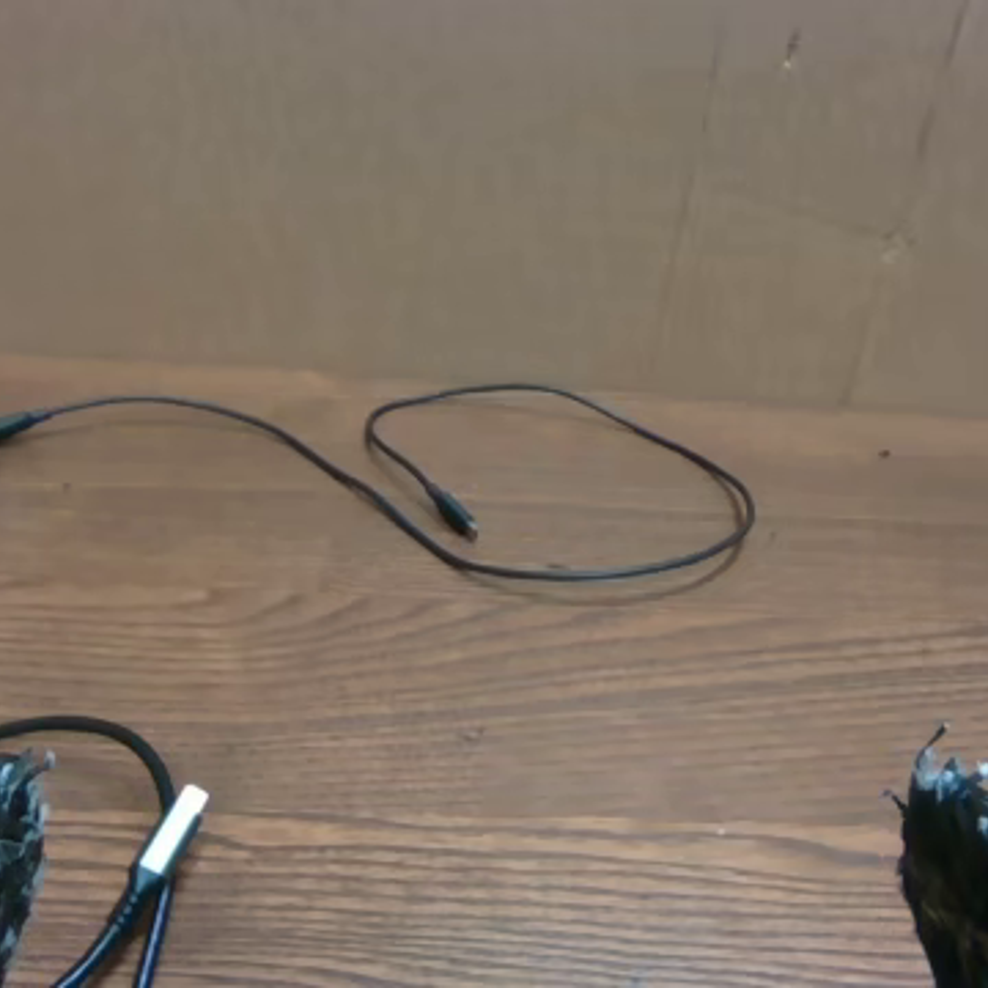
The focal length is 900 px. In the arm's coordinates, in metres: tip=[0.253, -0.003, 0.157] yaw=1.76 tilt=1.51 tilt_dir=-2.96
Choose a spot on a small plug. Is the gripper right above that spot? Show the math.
Small plug: at (456, 517)
Going straight down, the gripper lands: below the image
Gap right in the image ≈ 0.001 m
Gap up in the image ≈ 0.324 m
Image right, in the arm's axes = (cos(yaw), sin(yaw)) = (cos(1.76), sin(1.76)) = (-0.188, 0.982)
Image up, in the arm's axes = (-sin(yaw), cos(yaw)) = (-0.982, -0.188)
Move = gap right × image right + gap up × image up = 0.001 × (-0.188, 0.982) + 0.324 × (-0.982, -0.188) = (-0.318, -0.060) m
Goal = tip + move = (0.253, -0.003) + (-0.318, -0.060) = (-0.065, -0.063) m
Length of the move = √((-0.318)² + (-0.060)²) = 0.324 m
Lined up (within 0.02 m)? 0.324 ≥ 0.02, so no
